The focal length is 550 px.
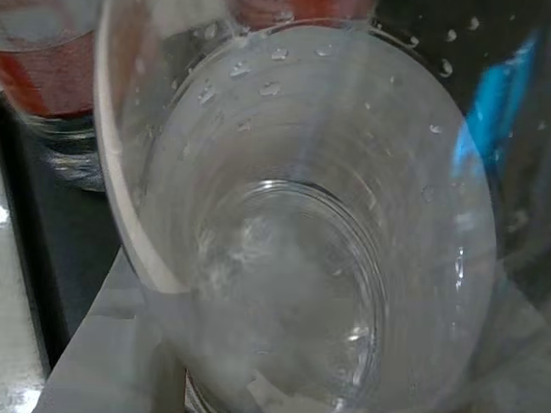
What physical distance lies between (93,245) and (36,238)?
0.029 meters

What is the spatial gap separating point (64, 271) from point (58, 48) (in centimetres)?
11.1

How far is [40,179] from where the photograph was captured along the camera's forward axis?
27.9 cm

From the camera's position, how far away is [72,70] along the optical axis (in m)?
0.197

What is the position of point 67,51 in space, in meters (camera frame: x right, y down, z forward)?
(-0.072, -0.054, 0.190)

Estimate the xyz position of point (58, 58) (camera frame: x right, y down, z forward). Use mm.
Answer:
(-76, -51, 190)

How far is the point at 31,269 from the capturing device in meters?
0.254

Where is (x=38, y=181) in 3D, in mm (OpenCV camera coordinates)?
(-122, -13, 279)

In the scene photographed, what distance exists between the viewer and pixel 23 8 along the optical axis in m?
0.171

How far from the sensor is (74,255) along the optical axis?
0.259m

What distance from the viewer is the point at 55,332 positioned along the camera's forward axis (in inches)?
9.39

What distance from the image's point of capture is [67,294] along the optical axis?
24.8 cm

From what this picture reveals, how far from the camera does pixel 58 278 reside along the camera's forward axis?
25.2cm

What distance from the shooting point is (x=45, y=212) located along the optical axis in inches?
10.62
